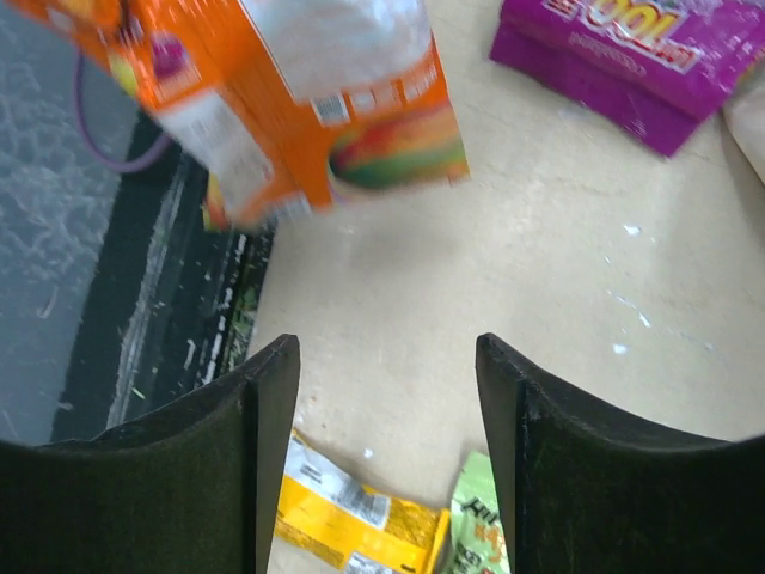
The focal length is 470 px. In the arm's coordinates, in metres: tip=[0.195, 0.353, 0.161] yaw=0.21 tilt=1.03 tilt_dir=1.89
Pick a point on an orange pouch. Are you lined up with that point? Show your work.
Orange pouch: at (312, 107)
Where the gripper would land if lowered vertically: (433, 347)
Error right in the picture ≈ -0.025 m
Error up in the picture ≈ 0.082 m
Picture right, in the arm's axes = (cos(yaw), sin(yaw)) = (cos(0.21), sin(0.21)) = (0.978, 0.208)
Picture up, in the arm's axes = (-sin(yaw), cos(yaw)) = (-0.208, 0.978)
Move = error right × picture right + error up × picture up = -0.025 × (0.978, 0.208) + 0.082 × (-0.208, 0.978) = (-0.042, 0.075) m
New position = tip + move = (0.195, 0.353) + (-0.042, 0.075) = (0.153, 0.428) m
Length of the move = √((-0.042)² + 0.075²) = 0.086 m
Lined up (within 0.02 m)? 0.086 ≥ 0.02, so no
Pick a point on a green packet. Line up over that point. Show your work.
Green packet: at (479, 550)
Where the gripper would land if lowered vertically: (433, 347)
Error right in the picture ≈ 0.026 m
Error up in the picture ≈ -0.115 m
Picture right, in the arm's axes = (cos(yaw), sin(yaw)) = (cos(0.21), sin(0.21)) = (0.978, 0.208)
Picture up, in the arm's axes = (-sin(yaw), cos(yaw)) = (-0.208, 0.978)
Move = error right × picture right + error up × picture up = 0.026 × (0.978, 0.208) + (-0.115) × (-0.208, 0.978) = (0.049, -0.107) m
New position = tip + move = (0.195, 0.353) + (0.049, -0.107) = (0.244, 0.246) m
Length of the move = √(0.049² + (-0.107)²) = 0.118 m
Lined up before the move (within 0.02 m)? 0.118 ≥ 0.02, so no
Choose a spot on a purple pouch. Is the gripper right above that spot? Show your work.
Purple pouch: at (654, 66)
Where the gripper would land if lowered vertically: (433, 347)
Error right in the picture ≈ 0.122 m
Error up in the picture ≈ 0.143 m
Picture right, in the arm's axes = (cos(yaw), sin(yaw)) = (cos(0.21), sin(0.21)) = (0.978, 0.208)
Picture up, in the arm's axes = (-sin(yaw), cos(yaw)) = (-0.208, 0.978)
Move = error right × picture right + error up × picture up = 0.122 × (0.978, 0.208) + 0.143 × (-0.208, 0.978) = (0.090, 0.165) m
New position = tip + move = (0.195, 0.353) + (0.090, 0.165) = (0.285, 0.518) m
Length of the move = √(0.090² + 0.165²) = 0.188 m
Lined up (within 0.02 m)? 0.188 ≥ 0.02, so no
